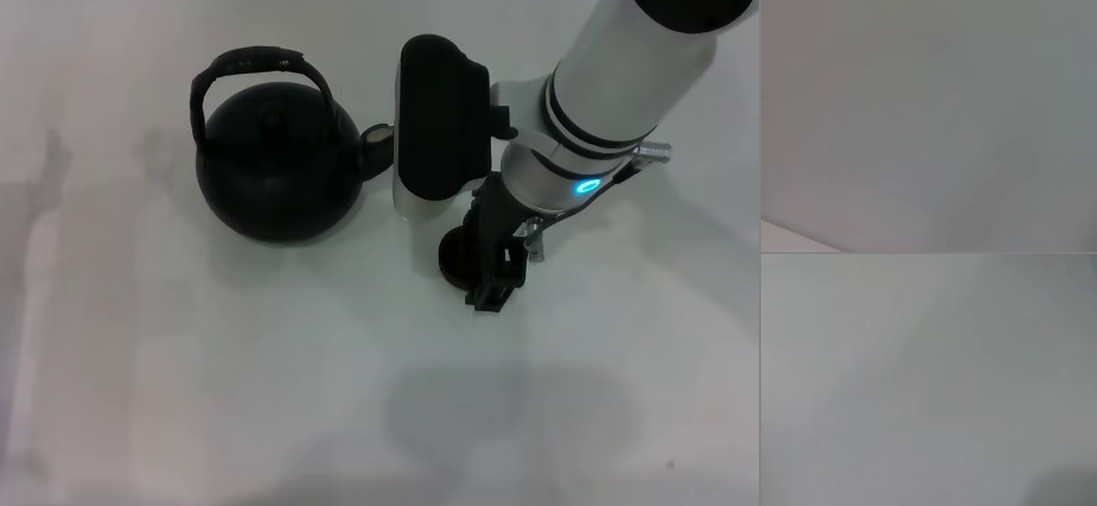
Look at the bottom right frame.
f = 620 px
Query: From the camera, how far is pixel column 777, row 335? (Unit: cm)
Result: Approximately 18.1 cm.
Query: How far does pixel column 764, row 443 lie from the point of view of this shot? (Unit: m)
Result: It's 0.178 m away.
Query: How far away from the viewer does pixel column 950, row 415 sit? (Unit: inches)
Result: Maybe 7.4 in.
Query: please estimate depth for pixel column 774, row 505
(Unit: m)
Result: It's 0.176 m away.
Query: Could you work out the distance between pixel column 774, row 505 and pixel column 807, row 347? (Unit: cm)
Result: 4.5 cm or so.
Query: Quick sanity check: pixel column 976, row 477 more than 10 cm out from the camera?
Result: yes
